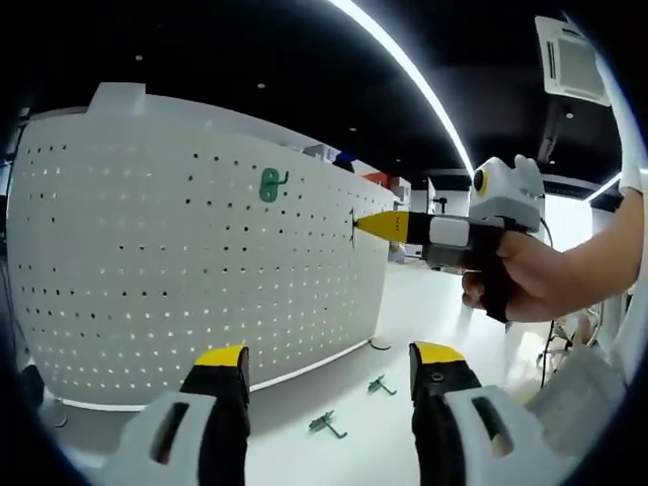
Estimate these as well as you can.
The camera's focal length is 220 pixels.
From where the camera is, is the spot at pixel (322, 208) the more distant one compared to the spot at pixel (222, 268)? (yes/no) Yes.
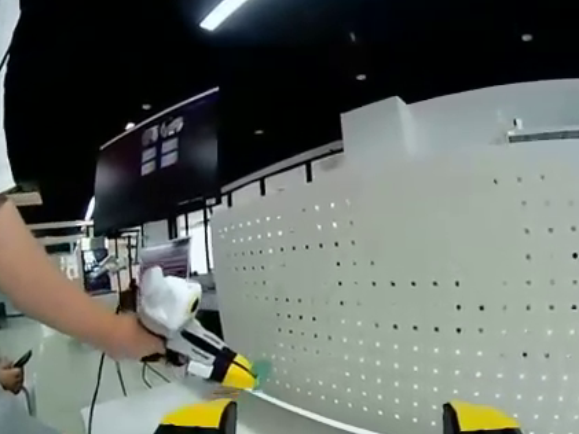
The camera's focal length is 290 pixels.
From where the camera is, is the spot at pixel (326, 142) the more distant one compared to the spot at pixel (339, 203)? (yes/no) Yes.
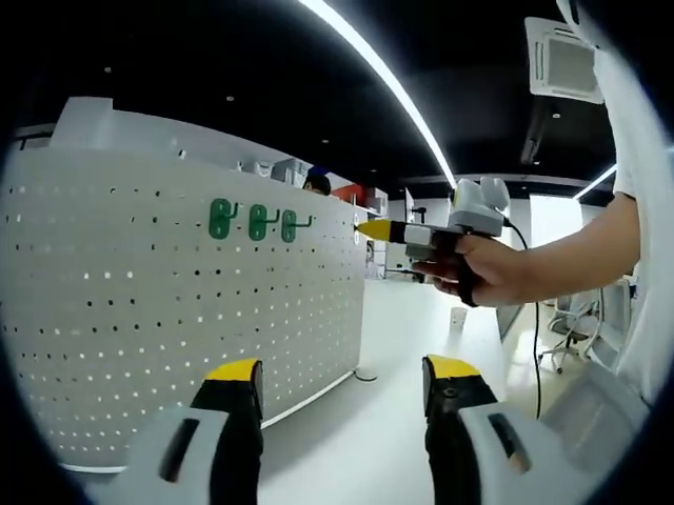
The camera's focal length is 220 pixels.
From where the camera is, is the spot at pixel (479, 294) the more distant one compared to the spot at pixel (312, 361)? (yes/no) No.
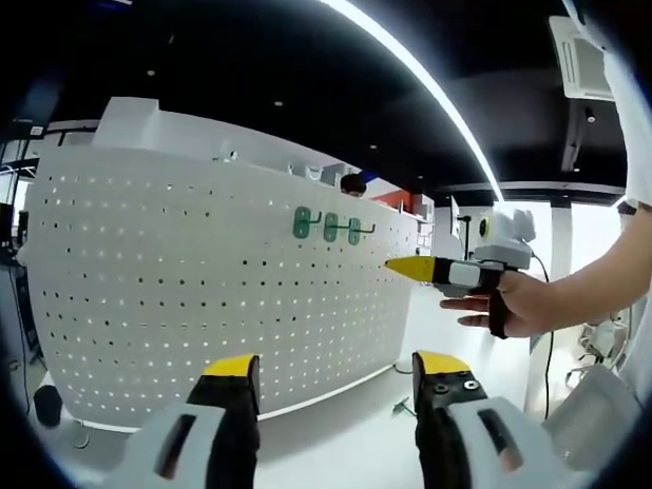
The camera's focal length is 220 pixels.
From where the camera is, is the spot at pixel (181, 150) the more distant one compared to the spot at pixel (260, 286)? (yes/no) Yes.
